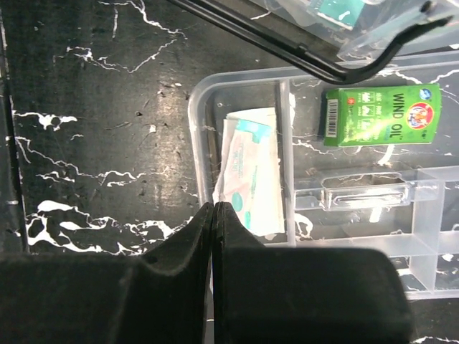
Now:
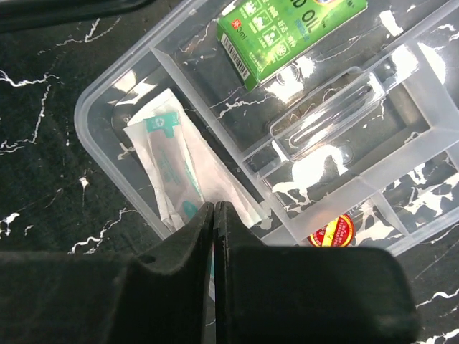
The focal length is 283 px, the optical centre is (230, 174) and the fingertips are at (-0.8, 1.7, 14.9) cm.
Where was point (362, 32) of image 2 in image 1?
[413, 150]
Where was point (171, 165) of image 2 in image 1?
[242, 161]
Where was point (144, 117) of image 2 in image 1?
[243, 117]
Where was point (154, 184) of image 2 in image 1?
[222, 168]
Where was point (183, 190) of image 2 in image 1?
[241, 184]
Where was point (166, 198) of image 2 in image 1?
[224, 182]
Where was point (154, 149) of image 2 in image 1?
[236, 143]
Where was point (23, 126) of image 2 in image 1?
[130, 56]
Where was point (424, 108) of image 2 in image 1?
[418, 220]
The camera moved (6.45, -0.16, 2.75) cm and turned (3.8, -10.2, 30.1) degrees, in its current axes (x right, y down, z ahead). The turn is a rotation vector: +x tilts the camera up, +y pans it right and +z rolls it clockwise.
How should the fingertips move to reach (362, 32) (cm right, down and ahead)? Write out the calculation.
Same point in image 1: (413, 150)
Lens distortion: small
With the camera's turn undone = (413, 150) rotated by (-3.8, 10.2, -30.1) degrees = (450, 53)
Parallax in x = 450 - 362 = 88 px
Pixels from centre = 450 - 230 = 220 px
Depth = (focal length × move right - pixels from centre × move ahead) / parallax = (283 × 6.45 - 220 × 2.75) / 88 = (1825.35 - 605) / 88 = 1220.35 / 88 = 13.9 cm
Right of the camera ≈ 6.6 cm
Down from the camera ≈ -7.1 cm
Offset = (right, down, depth) - fingertips = (6.6, -7.1, 13.9) - (-0.8, 1.7, 14.9) = (7.4, -8.8, -1.0) cm
Would closing now pinch that exact spot? no
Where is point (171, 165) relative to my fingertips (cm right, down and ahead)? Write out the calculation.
Same point in image 1: (242, 161)
Lens distortion: small
With the camera's turn undone = (242, 161) rotated by (-3.8, 10.2, -30.1) degrees = (287, 161)
Parallax in x = 287 - 171 = 116 px
Pixels from centre = 287 - 230 = 57 px
Depth = (focal length × move right - pixels from centre × move ahead) / parallax = (283 × 6.45 - 57 × 2.75) / 116 = (1825.35 - 156.75) / 116 = 1668.6 / 116 = 14.4 cm
Right of the camera = (x - centre x) × depth / focal length = (171 - 230) × 14.4 / 283 = -3.0 cm
Down from the camera = (y - centre y) × depth / focal length = (165 - 174) × 14.4 / 283 = -0.5 cm
Offset = (right, down, depth) - fingertips = (-3.0, -0.5, 14.4) - (-0.8, 1.7, 14.9) = (-2.2, -2.2, -0.5) cm
Would closing now pinch that exact spot? maybe
